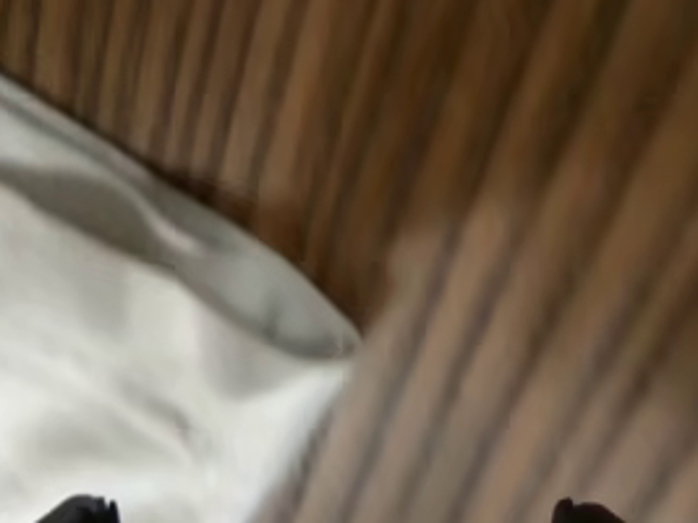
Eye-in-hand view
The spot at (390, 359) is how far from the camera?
roughly 0.114 m
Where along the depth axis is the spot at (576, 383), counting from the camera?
roughly 0.109 m
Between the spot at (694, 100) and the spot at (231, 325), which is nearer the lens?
the spot at (694, 100)
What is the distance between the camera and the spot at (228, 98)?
roughly 0.104 m
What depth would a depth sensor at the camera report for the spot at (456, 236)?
roughly 0.105 m
